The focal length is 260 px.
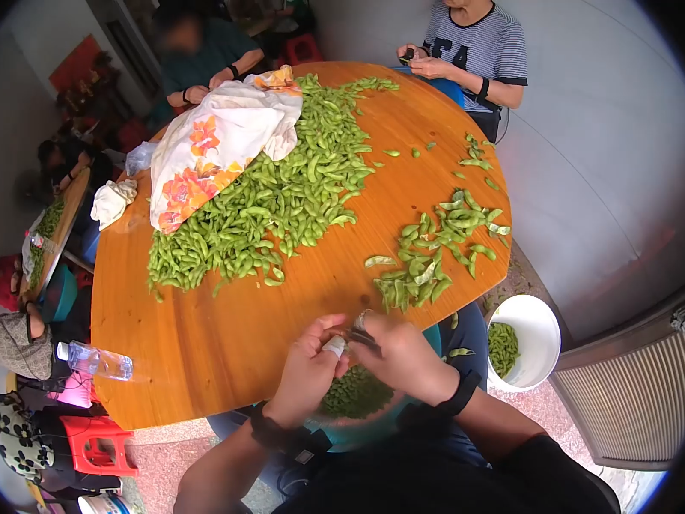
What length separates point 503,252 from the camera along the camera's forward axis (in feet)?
1.28

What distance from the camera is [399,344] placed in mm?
264

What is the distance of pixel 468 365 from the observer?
453 mm

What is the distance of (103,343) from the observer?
1.372 ft

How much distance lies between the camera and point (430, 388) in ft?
0.83

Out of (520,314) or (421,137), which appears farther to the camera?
(520,314)

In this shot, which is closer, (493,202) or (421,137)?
(493,202)

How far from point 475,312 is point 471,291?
0.13 m

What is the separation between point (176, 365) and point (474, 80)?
108.3cm

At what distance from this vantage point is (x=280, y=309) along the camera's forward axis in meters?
0.41

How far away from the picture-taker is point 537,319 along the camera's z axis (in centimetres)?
74.5

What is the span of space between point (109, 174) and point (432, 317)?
9.257 ft

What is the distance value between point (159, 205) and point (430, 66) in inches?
31.76

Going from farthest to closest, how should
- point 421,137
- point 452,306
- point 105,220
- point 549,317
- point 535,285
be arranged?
point 535,285 → point 549,317 → point 105,220 → point 421,137 → point 452,306

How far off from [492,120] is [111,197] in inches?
52.80

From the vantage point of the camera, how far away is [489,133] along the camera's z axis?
0.80 metres

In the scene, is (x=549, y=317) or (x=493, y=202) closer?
(x=493, y=202)

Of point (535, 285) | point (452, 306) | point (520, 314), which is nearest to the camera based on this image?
point (452, 306)

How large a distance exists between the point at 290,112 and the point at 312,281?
12.24 inches

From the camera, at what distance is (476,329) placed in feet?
1.53

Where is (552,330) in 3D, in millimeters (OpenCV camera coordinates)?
(760, 262, 694)

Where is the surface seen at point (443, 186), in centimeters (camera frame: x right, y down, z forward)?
(19.4, -13.5, 46.7)

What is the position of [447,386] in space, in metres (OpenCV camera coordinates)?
(0.120, 0.145, 0.254)
